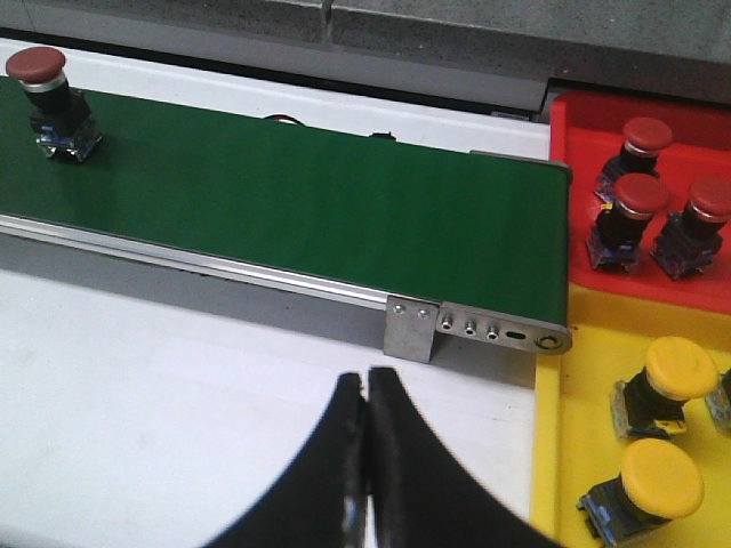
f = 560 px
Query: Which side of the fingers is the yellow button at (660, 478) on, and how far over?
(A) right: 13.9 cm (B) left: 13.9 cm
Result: (A) right: 13.9 cm
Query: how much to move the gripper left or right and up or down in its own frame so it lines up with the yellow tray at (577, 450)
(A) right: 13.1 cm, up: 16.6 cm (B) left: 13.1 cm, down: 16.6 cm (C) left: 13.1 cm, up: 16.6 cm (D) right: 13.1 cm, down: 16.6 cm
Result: (D) right: 13.1 cm, down: 16.6 cm
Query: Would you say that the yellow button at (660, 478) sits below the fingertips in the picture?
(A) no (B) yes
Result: (B) yes
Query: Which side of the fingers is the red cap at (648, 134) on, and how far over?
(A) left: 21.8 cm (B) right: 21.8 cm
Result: (B) right: 21.8 cm
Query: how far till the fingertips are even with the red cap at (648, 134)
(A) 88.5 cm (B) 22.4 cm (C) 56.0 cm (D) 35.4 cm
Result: (D) 35.4 cm
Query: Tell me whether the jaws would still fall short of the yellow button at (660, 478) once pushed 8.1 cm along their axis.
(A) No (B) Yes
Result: (B) Yes
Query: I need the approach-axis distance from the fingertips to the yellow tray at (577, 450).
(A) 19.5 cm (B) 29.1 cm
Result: (A) 19.5 cm
